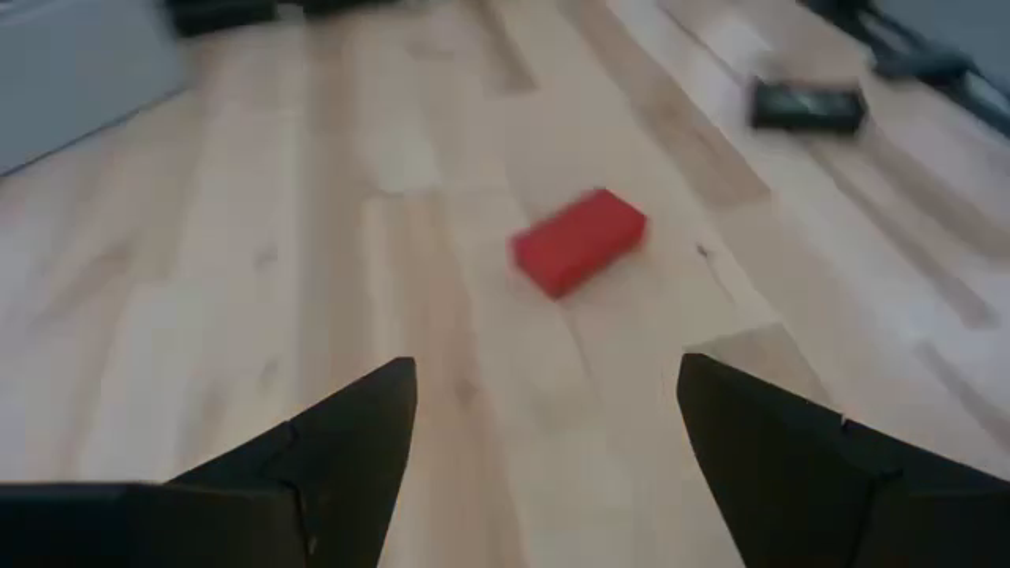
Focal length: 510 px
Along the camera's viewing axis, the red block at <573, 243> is 25 cm out.
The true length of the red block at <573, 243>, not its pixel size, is 7 cm.
